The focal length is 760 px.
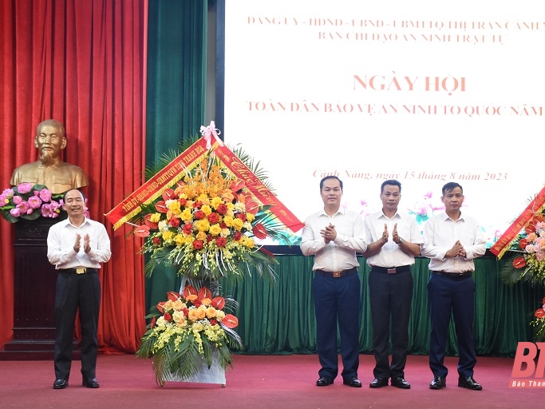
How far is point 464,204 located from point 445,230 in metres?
1.59

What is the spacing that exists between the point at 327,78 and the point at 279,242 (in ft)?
4.76

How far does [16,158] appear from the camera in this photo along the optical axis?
6.45 m

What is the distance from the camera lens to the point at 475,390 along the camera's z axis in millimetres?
4683

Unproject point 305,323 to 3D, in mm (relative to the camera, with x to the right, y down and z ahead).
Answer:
(283, 1026, 6572)

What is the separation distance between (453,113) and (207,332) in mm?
3090

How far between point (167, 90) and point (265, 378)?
273cm

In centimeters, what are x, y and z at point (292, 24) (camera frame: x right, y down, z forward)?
(17, -153, 647)

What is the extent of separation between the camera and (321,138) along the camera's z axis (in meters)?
6.43

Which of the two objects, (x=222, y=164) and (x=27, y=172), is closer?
(x=222, y=164)

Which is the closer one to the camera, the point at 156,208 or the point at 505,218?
the point at 156,208

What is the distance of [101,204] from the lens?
6515 millimetres

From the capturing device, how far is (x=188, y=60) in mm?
6629

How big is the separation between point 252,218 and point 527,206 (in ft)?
7.92

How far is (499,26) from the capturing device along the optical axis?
6465 millimetres

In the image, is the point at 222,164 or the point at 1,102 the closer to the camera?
the point at 222,164

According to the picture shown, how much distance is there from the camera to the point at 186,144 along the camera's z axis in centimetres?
543

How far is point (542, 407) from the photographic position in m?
4.08

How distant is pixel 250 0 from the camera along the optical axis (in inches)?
256

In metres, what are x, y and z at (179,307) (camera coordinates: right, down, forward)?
(-0.57, 0.64, 4.67)

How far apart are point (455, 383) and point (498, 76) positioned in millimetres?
2819
